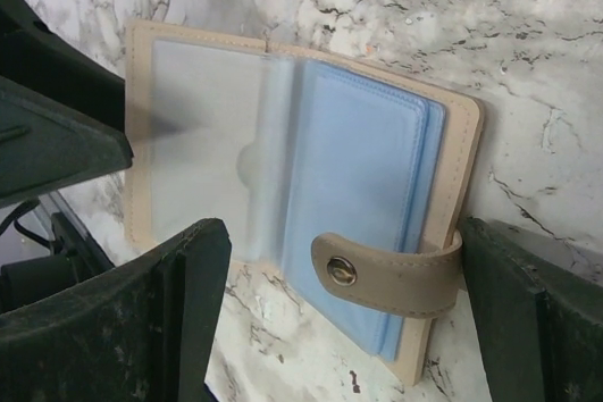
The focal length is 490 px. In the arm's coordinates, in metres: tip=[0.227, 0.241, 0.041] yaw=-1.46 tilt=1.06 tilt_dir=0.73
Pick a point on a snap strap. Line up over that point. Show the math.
Snap strap: at (382, 274)
Where the gripper would land: (343, 228)
Offset right in the image ≈ 0.016 m
Offset up in the image ≈ -0.010 m
Image right, in the arm's axes = (cos(yaw), sin(yaw)) = (cos(-1.46), sin(-1.46)) = (0.111, -0.994)
Image up, in the arm's axes = (-sin(yaw), cos(yaw)) = (0.994, 0.111)
Move = offset right × image right + offset up × image up = 0.016 × (0.111, -0.994) + (-0.010) × (0.994, 0.111) = (-0.008, -0.017) m
Target = tip + move = (0.227, 0.241) + (-0.008, -0.017) = (0.219, 0.224) m
Length of the move = √((-0.008)² + (-0.017)²) = 0.019 m
Lined up to begin with (within 0.02 m)? 0.019 < 0.02, so yes
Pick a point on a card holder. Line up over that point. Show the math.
Card holder: at (354, 164)
Where the gripper would land: (343, 228)
Offset right in the image ≈ -0.020 m (measured in the arm's xy plane; from this camera angle, the point appears right of the landing spot)
Offset up in the image ≈ 0.017 m
Image right, in the arm's axes = (cos(yaw), sin(yaw)) = (cos(-1.46), sin(-1.46)) = (0.111, -0.994)
Image up, in the arm's axes = (-sin(yaw), cos(yaw)) = (0.994, 0.111)
Move = offset right × image right + offset up × image up = -0.020 × (0.111, -0.994) + 0.017 × (0.994, 0.111) = (0.015, 0.022) m
Target = tip + move = (0.227, 0.241) + (0.015, 0.022) = (0.242, 0.263) m
Length of the move = √(0.015² + 0.022²) = 0.027 m
Lined up to begin with (within 0.02 m)? 0.027 ≥ 0.02, so no
